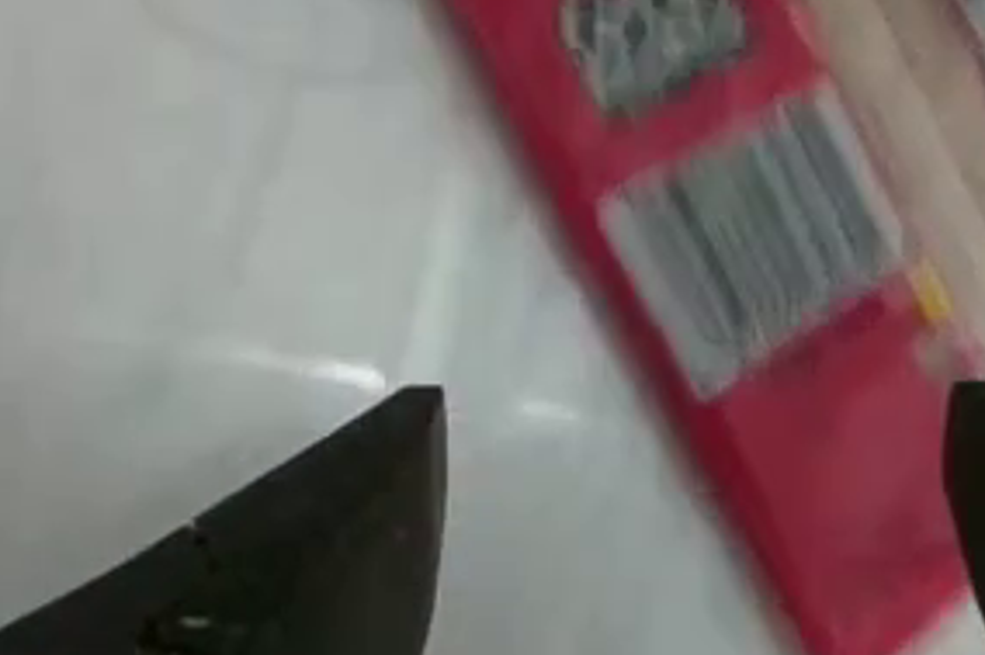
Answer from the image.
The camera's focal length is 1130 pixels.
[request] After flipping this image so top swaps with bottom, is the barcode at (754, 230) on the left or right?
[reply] Right
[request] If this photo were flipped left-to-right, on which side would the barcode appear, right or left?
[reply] Left
